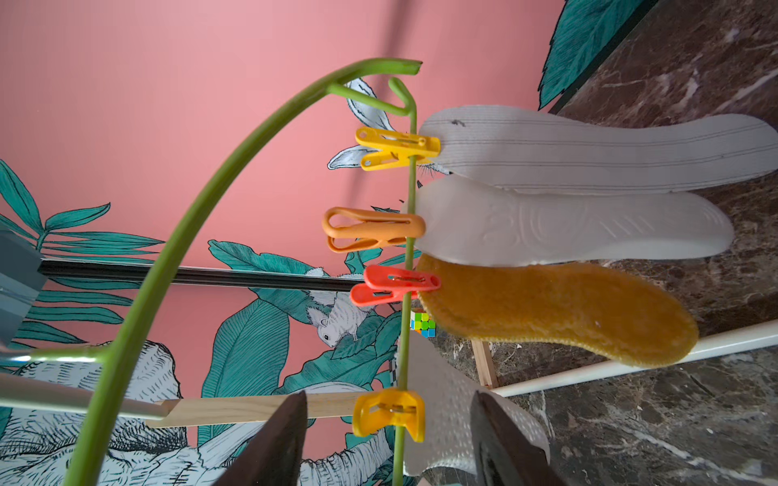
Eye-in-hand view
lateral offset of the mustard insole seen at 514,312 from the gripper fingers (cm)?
7.0 cm to the right
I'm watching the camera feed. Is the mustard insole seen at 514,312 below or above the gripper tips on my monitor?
above
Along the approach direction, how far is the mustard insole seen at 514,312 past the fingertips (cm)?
~5.8 cm
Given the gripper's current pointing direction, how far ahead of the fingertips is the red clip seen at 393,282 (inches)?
~2.4 in
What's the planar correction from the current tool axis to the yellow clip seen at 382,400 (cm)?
0.2 cm to the left; 2.2 cm down
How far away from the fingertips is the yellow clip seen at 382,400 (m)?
~0.029 m
